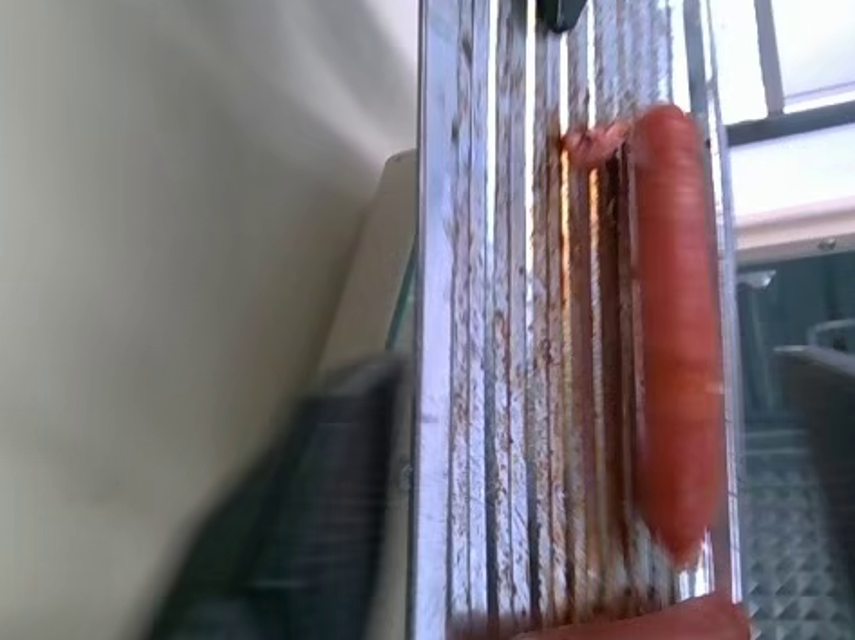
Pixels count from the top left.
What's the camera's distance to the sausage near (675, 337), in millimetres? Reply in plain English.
Relative to the camera, the sausage near (675, 337) sits at a depth of 165 millimetres.
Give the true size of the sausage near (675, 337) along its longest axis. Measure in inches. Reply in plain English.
The span of the sausage near (675, 337) along its longest direction is 4.4 inches.
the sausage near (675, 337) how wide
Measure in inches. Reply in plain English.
A grasp on the sausage near (675, 337) requires a jaw opening of about 0.7 inches.
